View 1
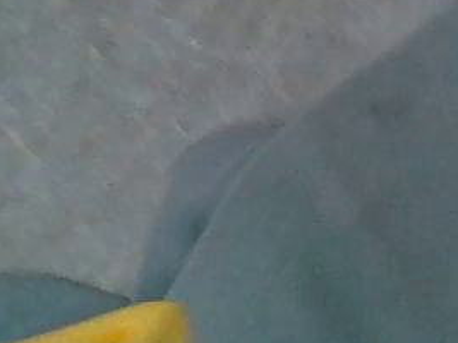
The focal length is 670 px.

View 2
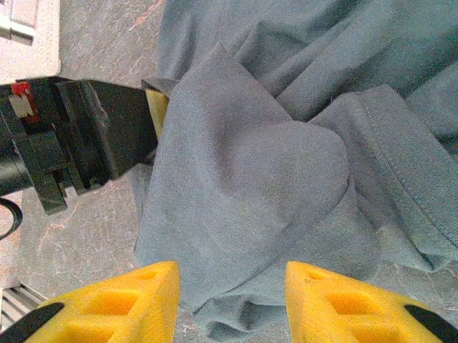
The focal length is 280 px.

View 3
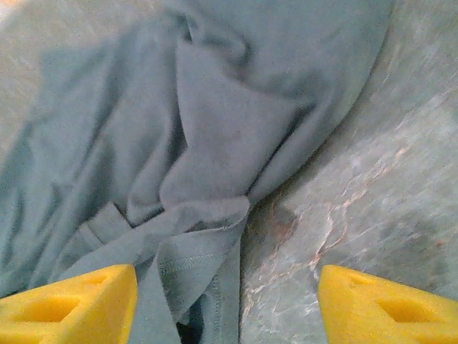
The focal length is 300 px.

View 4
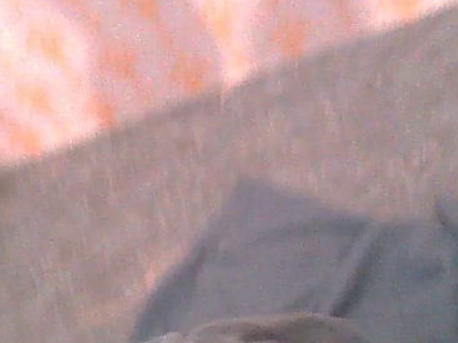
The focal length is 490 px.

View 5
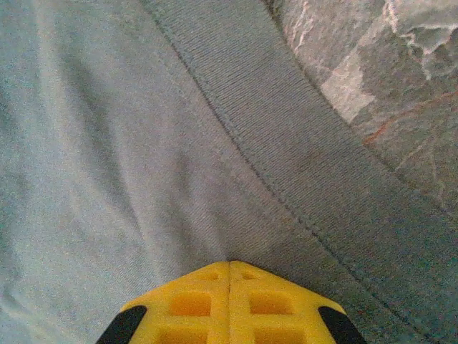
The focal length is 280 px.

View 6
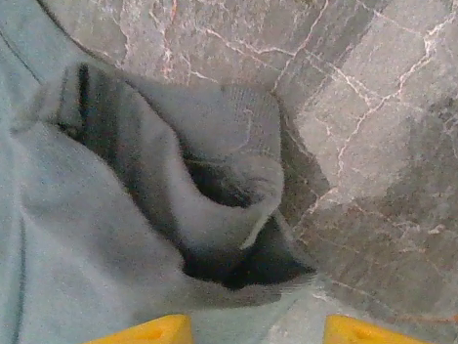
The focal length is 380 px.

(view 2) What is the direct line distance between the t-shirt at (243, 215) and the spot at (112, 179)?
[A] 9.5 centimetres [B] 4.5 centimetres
A

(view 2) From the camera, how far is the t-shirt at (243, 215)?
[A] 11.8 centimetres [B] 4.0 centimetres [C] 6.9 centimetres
A

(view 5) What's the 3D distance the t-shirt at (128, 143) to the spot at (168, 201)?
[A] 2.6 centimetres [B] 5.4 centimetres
A

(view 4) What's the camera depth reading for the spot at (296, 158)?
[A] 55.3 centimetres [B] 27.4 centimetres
A

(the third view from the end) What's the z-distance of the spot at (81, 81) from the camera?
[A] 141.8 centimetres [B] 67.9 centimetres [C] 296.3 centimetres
B

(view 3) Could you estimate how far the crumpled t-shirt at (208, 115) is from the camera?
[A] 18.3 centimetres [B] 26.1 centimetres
A

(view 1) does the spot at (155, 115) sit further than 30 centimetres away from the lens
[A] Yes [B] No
A

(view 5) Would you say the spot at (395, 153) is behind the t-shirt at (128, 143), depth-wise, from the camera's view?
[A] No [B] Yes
A

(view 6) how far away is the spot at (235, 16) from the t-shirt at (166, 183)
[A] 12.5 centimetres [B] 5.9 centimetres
B

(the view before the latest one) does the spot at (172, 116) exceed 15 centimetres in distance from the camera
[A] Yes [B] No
B

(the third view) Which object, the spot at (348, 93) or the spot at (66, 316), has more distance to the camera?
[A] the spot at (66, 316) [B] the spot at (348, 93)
B

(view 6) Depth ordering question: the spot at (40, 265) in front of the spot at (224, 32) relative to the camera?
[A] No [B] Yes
A

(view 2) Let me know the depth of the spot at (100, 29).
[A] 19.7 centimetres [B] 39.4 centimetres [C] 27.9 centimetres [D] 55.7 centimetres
B

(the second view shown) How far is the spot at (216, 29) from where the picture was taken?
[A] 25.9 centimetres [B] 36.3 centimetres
A

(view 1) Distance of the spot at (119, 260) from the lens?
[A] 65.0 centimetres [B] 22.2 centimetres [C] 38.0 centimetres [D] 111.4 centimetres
C

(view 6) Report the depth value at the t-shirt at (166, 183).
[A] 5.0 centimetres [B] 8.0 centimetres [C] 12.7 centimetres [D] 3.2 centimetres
C

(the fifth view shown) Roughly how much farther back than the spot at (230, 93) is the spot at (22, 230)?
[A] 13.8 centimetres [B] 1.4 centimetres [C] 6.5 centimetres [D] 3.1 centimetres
C

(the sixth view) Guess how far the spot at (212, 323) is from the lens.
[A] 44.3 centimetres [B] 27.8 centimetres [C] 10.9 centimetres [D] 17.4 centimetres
C

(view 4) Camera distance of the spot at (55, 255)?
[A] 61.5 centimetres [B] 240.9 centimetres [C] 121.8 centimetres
A

